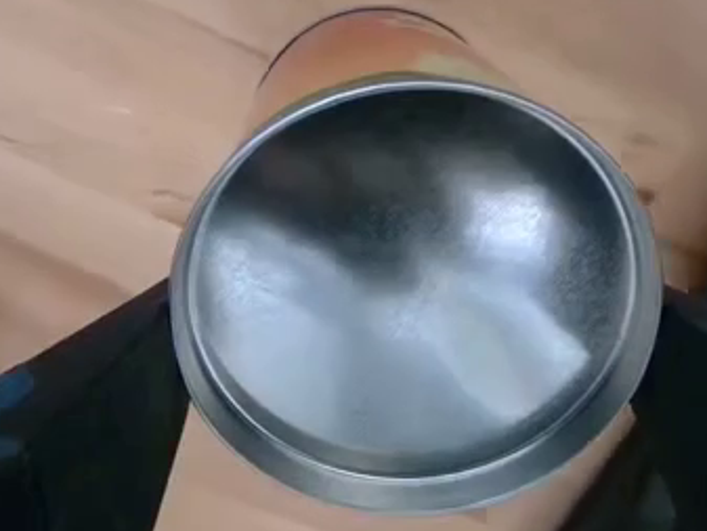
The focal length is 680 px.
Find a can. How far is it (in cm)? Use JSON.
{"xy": [412, 290], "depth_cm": 9.5}
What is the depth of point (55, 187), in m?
0.318
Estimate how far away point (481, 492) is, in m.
0.097
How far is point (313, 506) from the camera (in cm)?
37.0
